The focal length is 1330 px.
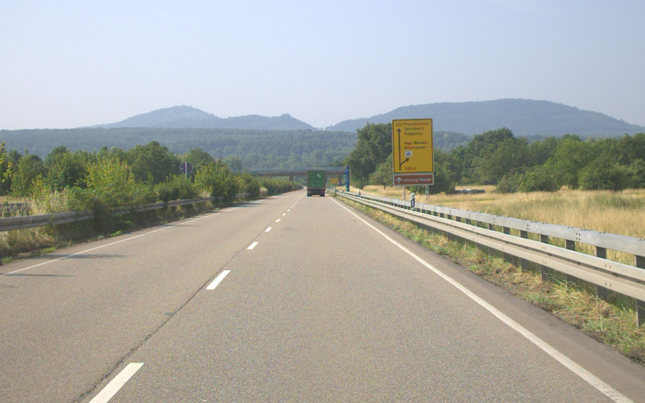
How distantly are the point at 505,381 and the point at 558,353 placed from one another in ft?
5.70

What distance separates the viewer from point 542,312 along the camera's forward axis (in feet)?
51.2

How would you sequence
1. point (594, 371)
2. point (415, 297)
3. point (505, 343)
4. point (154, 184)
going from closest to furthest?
point (594, 371) < point (505, 343) < point (415, 297) < point (154, 184)

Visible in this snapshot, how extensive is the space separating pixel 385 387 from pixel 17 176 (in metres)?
20.4

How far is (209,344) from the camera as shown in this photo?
12562mm

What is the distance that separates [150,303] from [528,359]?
6.35 m

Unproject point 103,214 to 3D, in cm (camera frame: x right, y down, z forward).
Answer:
(-674, 39, 4083)

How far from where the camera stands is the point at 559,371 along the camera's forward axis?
35.5 feet

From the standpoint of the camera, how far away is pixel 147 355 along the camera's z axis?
11767 mm

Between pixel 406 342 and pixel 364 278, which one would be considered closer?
pixel 406 342

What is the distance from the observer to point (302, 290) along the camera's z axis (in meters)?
18.9

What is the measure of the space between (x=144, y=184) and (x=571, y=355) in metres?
38.0

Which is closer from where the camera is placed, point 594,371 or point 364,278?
point 594,371

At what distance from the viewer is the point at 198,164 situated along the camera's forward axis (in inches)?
3066

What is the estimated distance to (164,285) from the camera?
19.7 m

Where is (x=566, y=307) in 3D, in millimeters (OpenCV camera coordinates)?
(3119, 1348, 16940)

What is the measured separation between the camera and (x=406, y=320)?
1489 cm

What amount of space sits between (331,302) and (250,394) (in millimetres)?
7292

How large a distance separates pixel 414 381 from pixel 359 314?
5.27 meters

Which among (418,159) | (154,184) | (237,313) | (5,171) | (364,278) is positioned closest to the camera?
(237,313)

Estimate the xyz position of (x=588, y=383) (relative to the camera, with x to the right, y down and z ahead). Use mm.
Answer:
(2041, 1383, 10168)

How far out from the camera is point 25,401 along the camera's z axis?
367 inches

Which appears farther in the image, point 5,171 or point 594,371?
point 5,171
